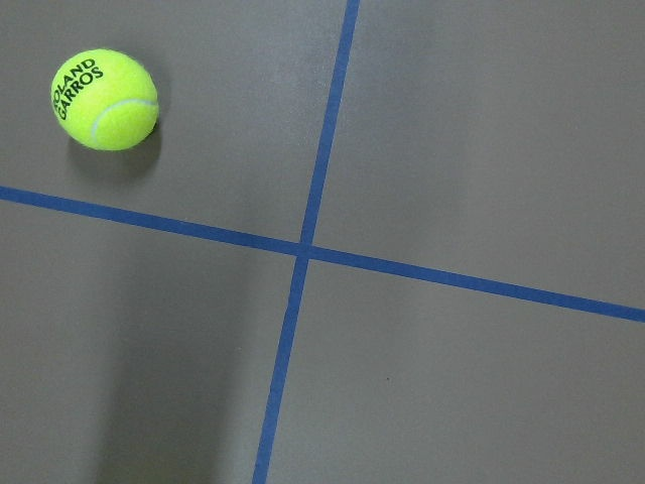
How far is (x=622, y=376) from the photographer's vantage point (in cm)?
36.3

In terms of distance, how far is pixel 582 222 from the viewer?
374 mm

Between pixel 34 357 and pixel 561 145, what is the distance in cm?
43.8

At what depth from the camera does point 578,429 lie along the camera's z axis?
35.6cm

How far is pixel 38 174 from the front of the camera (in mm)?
353

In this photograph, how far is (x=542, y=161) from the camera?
0.38 meters

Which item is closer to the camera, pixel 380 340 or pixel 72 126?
pixel 72 126

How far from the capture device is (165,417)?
0.34 m

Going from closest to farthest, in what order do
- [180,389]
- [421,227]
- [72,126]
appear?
[72,126], [180,389], [421,227]

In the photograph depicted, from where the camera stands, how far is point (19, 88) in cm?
35.8

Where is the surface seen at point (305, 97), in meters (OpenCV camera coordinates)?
(-0.012, -0.114, 0.371)

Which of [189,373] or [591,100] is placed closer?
[189,373]

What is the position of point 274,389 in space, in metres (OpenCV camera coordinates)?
(-0.034, 0.110, 0.347)

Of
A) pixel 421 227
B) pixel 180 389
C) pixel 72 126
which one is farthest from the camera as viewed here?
pixel 421 227

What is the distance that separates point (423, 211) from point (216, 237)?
0.16m

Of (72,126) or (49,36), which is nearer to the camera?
(72,126)

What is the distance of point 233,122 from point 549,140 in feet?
0.84

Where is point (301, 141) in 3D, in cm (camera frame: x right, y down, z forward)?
(-1.5, -7.8, 36.7)

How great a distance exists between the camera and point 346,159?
368 millimetres

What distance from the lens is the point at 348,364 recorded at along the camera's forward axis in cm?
35.1

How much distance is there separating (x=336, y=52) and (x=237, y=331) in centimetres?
23.3

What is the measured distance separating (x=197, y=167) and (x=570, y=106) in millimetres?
307

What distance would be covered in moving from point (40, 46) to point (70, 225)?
14.3 centimetres
